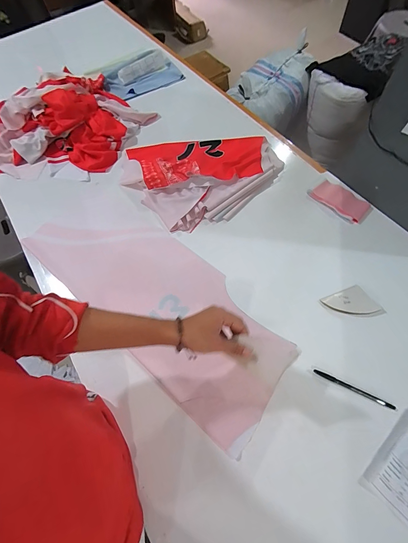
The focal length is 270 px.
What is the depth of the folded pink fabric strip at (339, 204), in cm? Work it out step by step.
Edges: (317, 185), (366, 217)
Physical span parallel to the image plane ≈ 15.0 cm
Span in the image = √((366 − 317)² + (217 − 185)²) = 59 px
Depth = focal length × physical span ÷ span in the image = 270 × 15.0 ÷ 59 = 68.6 cm
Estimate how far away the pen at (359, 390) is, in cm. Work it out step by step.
Edges: (313, 370), (396, 409)
Physical span parallel to the image plane ≈ 17.4 cm
Span in the image = √((396 − 313)² + (409 − 370)²) = 92 px
Depth = focal length × physical span ÷ span in the image = 270 × 17.4 ÷ 92 = 51.1 cm
